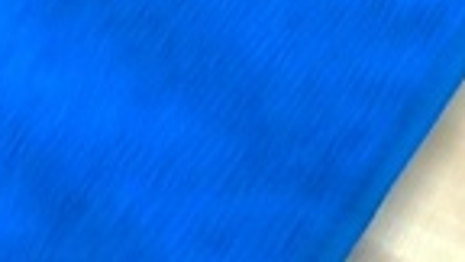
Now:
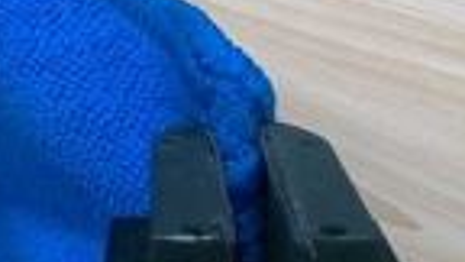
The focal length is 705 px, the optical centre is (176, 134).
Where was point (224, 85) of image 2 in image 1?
moved
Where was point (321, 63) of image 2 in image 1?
out of view
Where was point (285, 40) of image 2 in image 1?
out of view
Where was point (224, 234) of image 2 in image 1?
on the gripper
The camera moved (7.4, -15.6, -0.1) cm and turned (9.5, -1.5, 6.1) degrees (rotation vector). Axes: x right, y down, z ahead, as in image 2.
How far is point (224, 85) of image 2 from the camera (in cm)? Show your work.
Match in image 1: it moved, so can't triangulate
Estimated depth ≈ 9.7 cm
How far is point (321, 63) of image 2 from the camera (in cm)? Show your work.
Match in image 1: out of view, so can't triangulate
Estimated depth ≈ 29.3 cm
